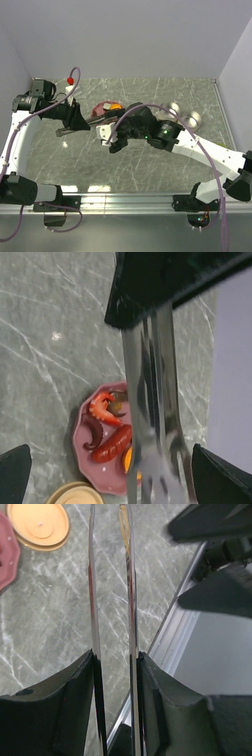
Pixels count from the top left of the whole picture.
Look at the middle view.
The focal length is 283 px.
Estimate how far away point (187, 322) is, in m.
0.655
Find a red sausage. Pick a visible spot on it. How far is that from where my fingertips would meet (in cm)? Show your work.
Where the fingertips would meet: at (109, 452), depth ≈ 14.9 cm
Red sausage: at (112, 444), depth ≈ 46.4 cm
Forward = object depth − fingertip depth = 46.4 − 14.9 = 31.5 cm
Right of the fingertips ≈ -0.5 cm
Down from the fingertips ≈ 2.6 cm
Distance = √(forward² + right² + down²) = √(31.5² + (-0.5)² + 2.6²) = 31.6 cm
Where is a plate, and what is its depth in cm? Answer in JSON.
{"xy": [89, 435], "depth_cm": 46.0}
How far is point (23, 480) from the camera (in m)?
0.140
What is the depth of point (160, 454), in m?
0.175
